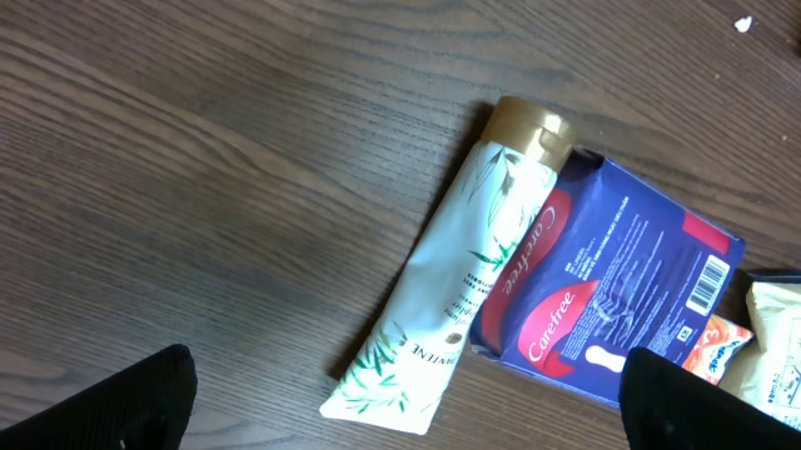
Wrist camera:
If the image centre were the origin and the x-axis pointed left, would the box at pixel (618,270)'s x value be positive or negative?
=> Negative
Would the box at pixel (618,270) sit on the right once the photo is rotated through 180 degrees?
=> No
